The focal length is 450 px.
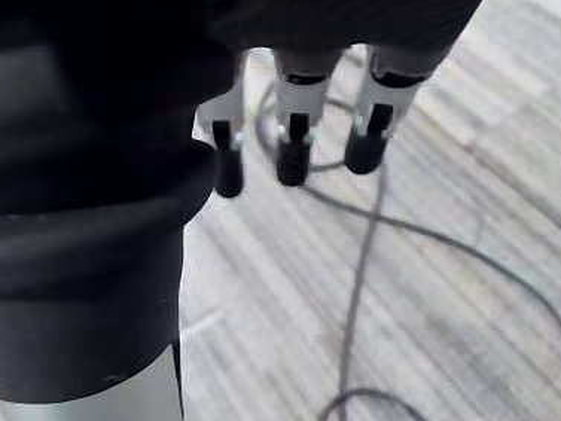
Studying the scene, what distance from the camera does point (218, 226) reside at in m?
0.501

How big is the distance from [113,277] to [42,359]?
22 mm

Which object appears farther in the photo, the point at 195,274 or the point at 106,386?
the point at 195,274

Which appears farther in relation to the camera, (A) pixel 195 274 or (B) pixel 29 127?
(A) pixel 195 274

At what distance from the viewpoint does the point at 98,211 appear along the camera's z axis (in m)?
0.059

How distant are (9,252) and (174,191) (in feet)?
0.073

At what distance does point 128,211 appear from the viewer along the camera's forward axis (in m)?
0.061

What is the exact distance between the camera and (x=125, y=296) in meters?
0.079

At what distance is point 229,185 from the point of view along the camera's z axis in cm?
18.0

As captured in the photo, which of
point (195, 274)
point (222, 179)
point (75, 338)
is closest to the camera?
point (75, 338)

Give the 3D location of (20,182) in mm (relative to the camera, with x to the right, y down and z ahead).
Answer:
(-33, -4, 58)

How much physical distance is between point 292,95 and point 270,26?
3.45 inches

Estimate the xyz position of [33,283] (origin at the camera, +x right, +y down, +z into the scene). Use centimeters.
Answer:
(-3.3, 1.0, 6.1)

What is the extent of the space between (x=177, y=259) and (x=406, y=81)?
9.5 centimetres

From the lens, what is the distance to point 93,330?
0.079 meters

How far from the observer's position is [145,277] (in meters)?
0.079

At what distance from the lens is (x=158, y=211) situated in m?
0.063

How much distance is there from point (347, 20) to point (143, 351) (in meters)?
0.072

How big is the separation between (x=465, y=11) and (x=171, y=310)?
86 millimetres

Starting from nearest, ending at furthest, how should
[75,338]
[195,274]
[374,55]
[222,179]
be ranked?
1. [75,338]
2. [374,55]
3. [222,179]
4. [195,274]

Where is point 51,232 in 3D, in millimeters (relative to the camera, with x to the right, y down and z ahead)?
(-30, 3, 59)

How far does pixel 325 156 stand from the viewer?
52.7 centimetres

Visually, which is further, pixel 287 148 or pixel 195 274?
pixel 195 274
